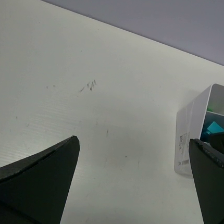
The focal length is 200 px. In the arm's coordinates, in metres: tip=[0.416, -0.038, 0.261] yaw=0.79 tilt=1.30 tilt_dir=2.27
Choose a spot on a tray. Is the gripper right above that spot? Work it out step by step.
Tray: at (191, 126)
Where the gripper would land: (91, 177)
Error right in the image ≈ 0.170 m
Error up in the image ≈ 0.097 m
Image right, in the arm's axes = (cos(yaw), sin(yaw)) = (cos(0.79), sin(0.79)) = (0.704, 0.710)
Image up, in the arm's axes = (-sin(yaw), cos(yaw)) = (-0.710, 0.704)
Move = error right × image right + error up × image up = 0.170 × (0.704, 0.710) + 0.097 × (-0.710, 0.704) = (0.051, 0.189) m
Target = tip + move = (0.416, -0.038) + (0.051, 0.189) = (0.467, 0.151) m
Distance to move = √(0.051² + 0.189²) = 0.196 m
Lined up (within 0.02 m)? 0.196 ≥ 0.02, so no
